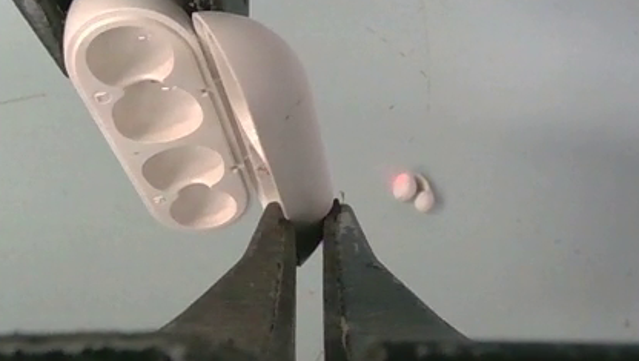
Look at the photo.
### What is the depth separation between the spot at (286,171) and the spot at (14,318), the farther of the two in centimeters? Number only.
22.7

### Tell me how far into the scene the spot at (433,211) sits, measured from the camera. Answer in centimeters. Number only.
42.4

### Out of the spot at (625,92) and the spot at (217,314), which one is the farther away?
spot at (625,92)

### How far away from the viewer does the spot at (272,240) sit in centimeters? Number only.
11.8

